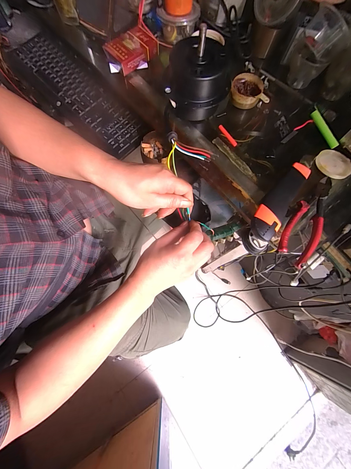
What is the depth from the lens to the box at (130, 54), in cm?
36.7
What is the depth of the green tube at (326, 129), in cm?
32.4
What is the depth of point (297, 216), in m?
0.279
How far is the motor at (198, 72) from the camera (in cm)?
30.7
